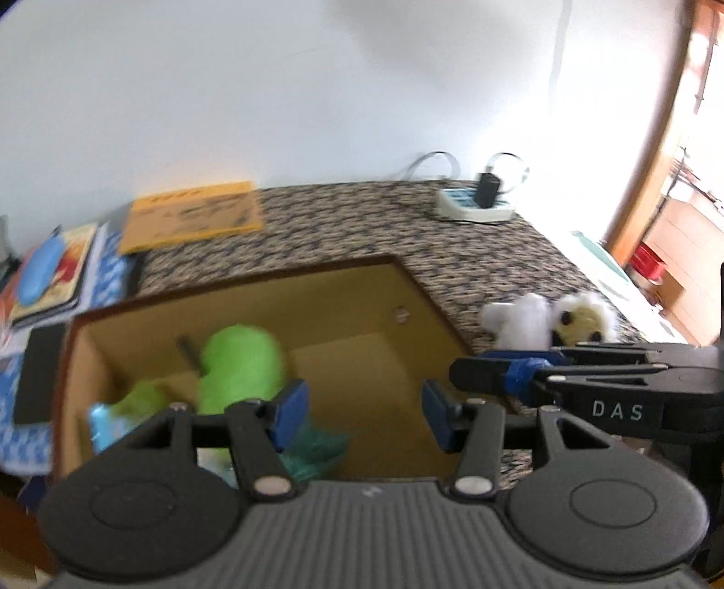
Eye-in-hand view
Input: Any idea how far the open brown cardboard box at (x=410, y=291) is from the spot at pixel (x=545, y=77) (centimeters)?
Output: roughly 82.7 cm
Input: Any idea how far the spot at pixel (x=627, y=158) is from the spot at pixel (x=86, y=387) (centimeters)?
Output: roughly 169.9 cm
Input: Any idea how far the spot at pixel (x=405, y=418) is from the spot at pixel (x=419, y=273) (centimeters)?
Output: roughly 24.9 cm
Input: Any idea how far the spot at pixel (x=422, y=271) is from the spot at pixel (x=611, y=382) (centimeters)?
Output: roughly 41.9 cm
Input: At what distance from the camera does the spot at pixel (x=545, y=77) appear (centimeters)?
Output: roughly 69.7 cm
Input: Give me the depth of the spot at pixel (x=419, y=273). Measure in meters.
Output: roughly 0.514 m
